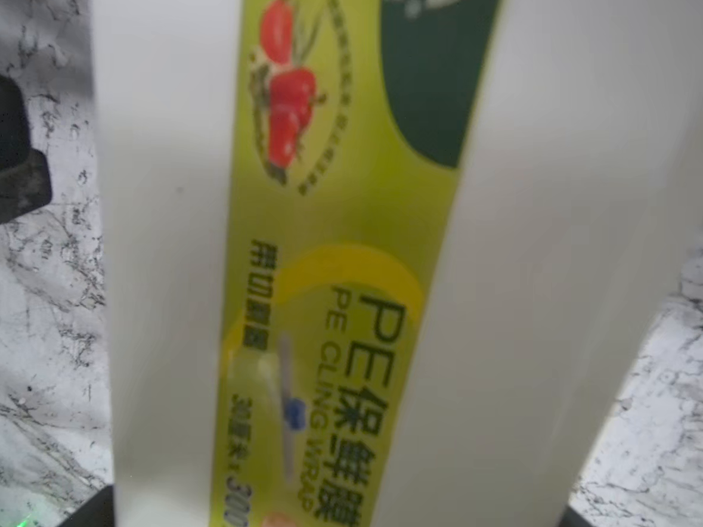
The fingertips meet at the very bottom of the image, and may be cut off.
From the wrist camera view, how far is the yellow label at (327, 322) from the fingertips in millimetres?
Answer: 58 mm
